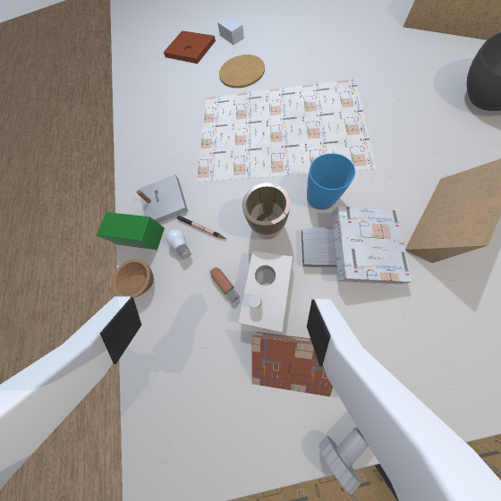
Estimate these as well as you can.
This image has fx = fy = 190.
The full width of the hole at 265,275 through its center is 2.7 centimeters.
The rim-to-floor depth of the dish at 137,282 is 1.9 centimeters.
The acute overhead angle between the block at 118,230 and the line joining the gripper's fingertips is 9°.
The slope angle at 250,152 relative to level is 0°.
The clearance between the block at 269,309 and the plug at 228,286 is 0.9 centimeters.
